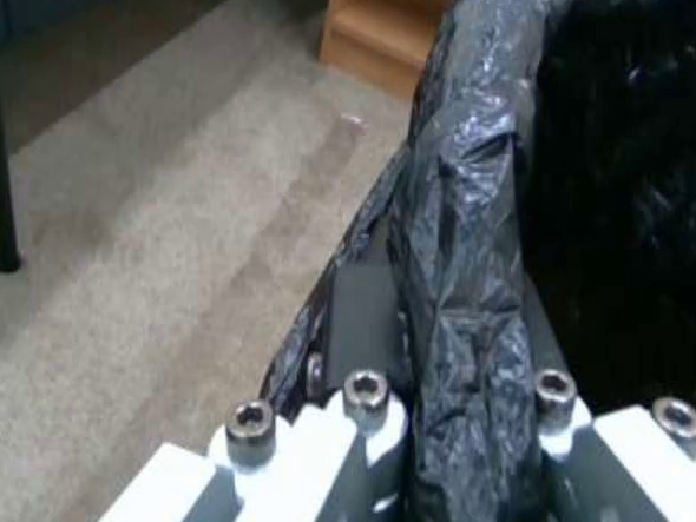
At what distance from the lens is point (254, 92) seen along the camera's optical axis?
95.0 centimetres

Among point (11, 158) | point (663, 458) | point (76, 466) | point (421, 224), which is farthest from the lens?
point (11, 158)

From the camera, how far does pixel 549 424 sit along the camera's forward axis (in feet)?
0.300

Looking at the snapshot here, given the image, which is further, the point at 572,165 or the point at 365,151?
the point at 365,151

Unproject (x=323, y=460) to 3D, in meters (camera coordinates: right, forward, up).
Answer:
(-0.003, 0.082, -0.021)

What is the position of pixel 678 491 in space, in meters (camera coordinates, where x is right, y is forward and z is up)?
(0.041, 0.070, -0.022)

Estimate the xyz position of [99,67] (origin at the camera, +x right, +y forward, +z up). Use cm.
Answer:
(-37.9, 89.1, 22.3)

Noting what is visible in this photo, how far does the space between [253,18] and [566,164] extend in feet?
3.405

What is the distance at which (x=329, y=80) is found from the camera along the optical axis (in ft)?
3.402

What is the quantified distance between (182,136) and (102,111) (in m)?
0.113

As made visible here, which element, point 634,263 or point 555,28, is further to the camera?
point 634,263

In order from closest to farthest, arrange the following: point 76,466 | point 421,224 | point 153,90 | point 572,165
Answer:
point 421,224
point 572,165
point 76,466
point 153,90

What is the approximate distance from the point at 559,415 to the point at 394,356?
0.097ft

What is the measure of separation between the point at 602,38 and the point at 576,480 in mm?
113

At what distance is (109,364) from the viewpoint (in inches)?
21.96

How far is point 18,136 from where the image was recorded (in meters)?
0.740

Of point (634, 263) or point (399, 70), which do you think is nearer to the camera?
point (634, 263)

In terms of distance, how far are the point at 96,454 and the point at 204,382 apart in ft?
0.359

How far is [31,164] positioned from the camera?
2.343 feet

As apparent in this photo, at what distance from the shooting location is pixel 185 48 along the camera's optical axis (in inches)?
38.96

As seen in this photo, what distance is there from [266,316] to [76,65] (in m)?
0.480

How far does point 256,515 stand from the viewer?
74mm

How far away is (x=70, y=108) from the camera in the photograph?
802 mm
